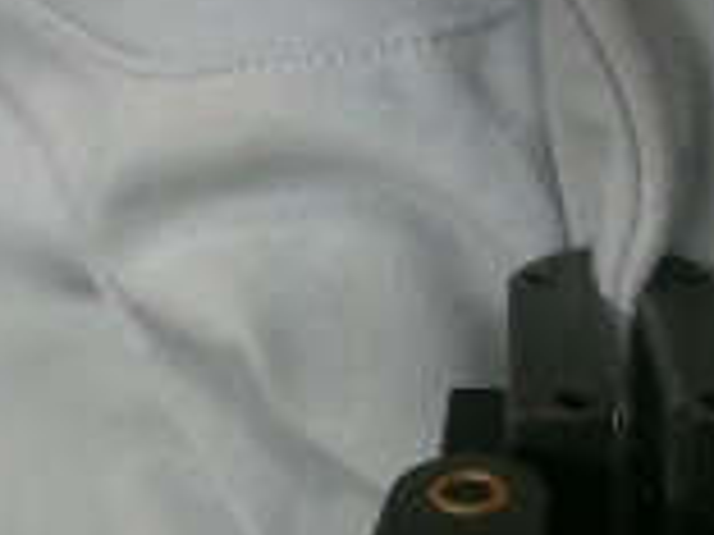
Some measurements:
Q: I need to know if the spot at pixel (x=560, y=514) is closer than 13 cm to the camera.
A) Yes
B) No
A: A
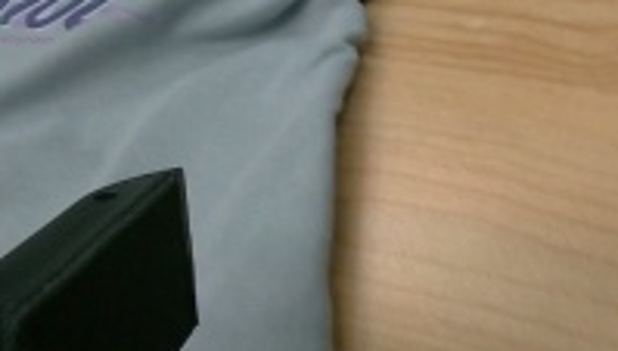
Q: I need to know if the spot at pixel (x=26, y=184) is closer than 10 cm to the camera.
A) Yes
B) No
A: B
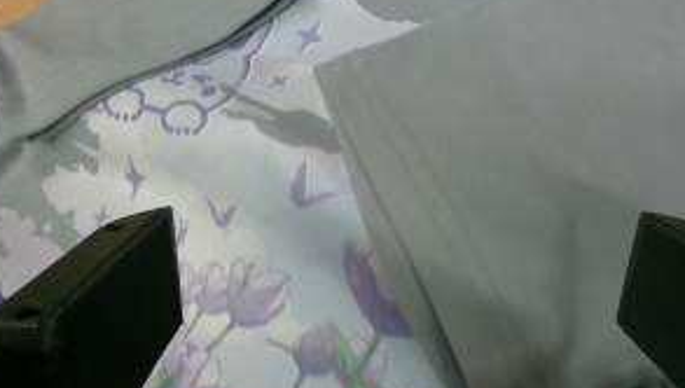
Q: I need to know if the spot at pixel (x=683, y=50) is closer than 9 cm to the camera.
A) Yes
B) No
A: B
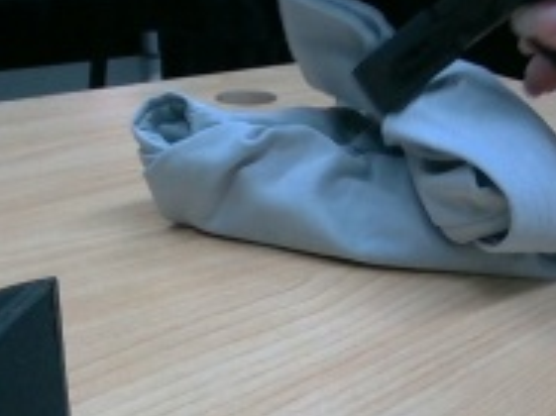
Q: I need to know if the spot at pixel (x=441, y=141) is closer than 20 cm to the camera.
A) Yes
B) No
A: B
